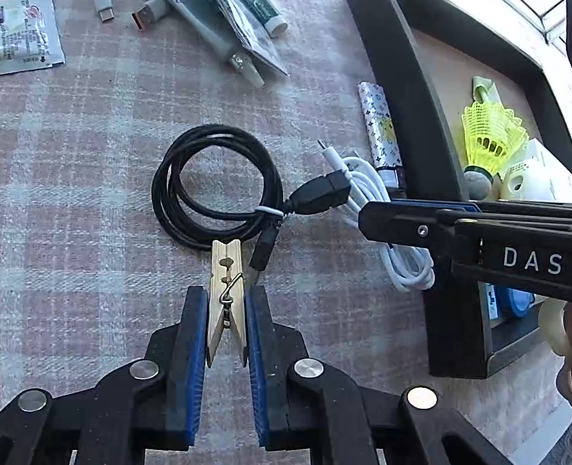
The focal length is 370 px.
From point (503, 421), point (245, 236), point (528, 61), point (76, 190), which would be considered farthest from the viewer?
point (528, 61)

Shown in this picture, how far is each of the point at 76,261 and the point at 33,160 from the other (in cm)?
5.4

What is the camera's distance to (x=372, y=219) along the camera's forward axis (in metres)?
0.158

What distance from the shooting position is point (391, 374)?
0.667ft

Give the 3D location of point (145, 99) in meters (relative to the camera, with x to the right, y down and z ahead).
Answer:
(-0.072, -0.069, 0.173)

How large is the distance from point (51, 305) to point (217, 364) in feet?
0.259

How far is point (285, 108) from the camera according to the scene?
21.2 cm

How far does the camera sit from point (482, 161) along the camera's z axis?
0.256 metres

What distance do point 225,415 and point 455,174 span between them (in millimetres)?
180

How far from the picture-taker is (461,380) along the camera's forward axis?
22.4cm

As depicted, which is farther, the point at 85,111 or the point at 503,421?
the point at 503,421

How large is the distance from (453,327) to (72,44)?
0.276 meters

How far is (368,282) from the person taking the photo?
8.25 inches

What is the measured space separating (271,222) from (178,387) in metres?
0.110

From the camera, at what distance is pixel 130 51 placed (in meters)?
0.176

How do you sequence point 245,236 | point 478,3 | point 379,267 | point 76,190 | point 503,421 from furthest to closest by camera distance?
1. point 478,3
2. point 503,421
3. point 379,267
4. point 245,236
5. point 76,190

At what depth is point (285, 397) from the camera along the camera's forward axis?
0.237ft

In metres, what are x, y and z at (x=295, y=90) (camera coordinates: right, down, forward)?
(0.008, -0.089, 0.221)

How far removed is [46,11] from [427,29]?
344 millimetres

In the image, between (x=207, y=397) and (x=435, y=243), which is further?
(x=207, y=397)

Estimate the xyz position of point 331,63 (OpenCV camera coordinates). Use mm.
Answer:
(35, -118, 242)

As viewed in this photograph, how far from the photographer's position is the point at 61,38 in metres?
0.158
